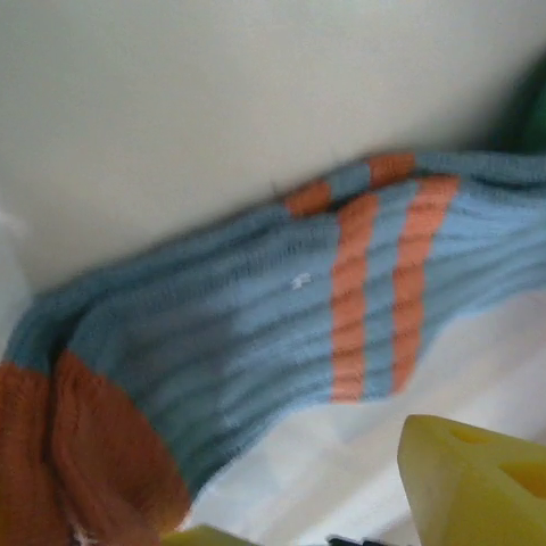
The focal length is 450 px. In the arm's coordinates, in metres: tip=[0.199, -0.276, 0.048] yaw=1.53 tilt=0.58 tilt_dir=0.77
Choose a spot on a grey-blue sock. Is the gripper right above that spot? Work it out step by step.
Grey-blue sock: pixel (282, 319)
Going straight down, the gripper lands at: (184, 360)
Error right in the picture ≈ 0.028 m
Error up in the picture ≈ -0.001 m
Picture right, in the arm's axes = (cos(yaw), sin(yaw)) = (cos(1.53), sin(1.53)) = (0.041, 0.999)
Picture up, in the arm's axes = (-sin(yaw), cos(yaw)) = (-0.999, 0.041)
Move = error right × picture right + error up × picture up = 0.028 × (0.041, 0.999) + (-0.001) × (-0.999, 0.041) = (0.002, 0.028) m
Target = tip + move = (0.199, -0.276) + (0.002, 0.028) = (0.201, -0.248) m
Length of the move = √(0.002² + 0.028²) = 0.028 m
Lined up (within 0.02 m)? 0.028 ≥ 0.02, so no
